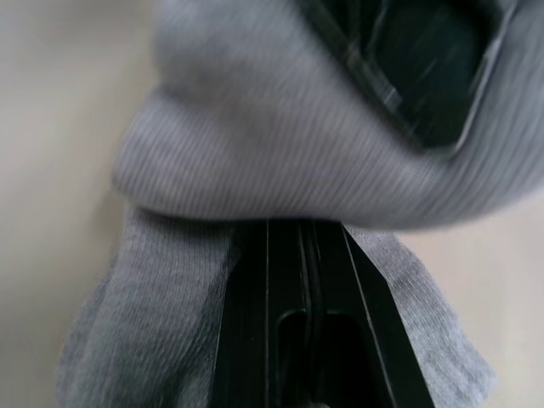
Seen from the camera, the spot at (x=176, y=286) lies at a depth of 69 mm.
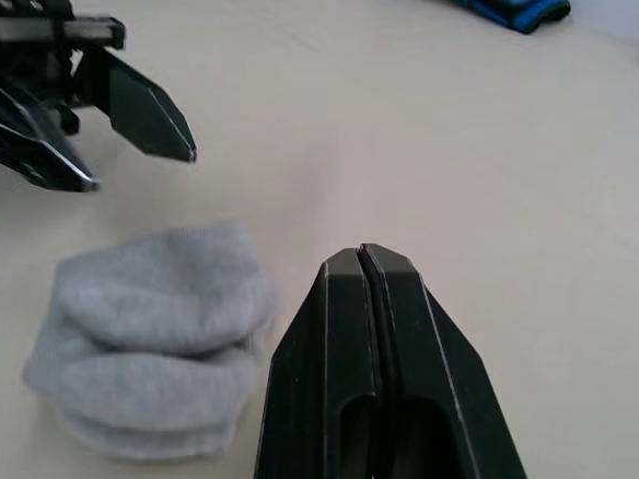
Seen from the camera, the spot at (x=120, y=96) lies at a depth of 179 mm.
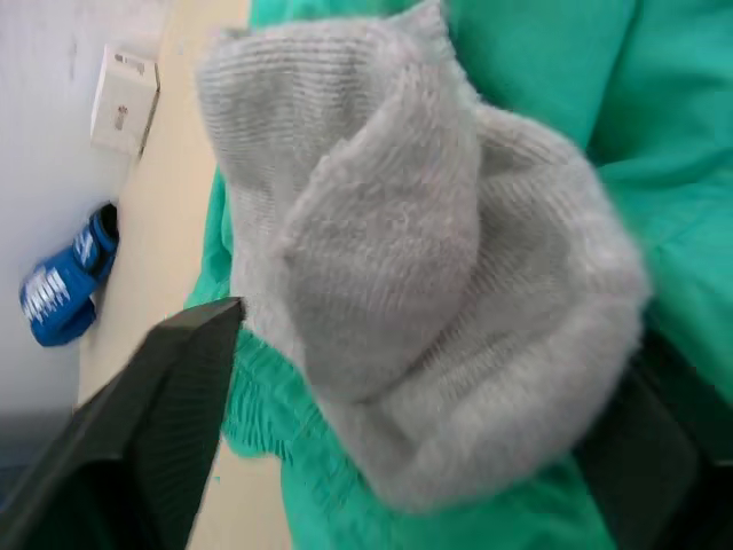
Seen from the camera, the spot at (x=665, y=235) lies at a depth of 75 mm.
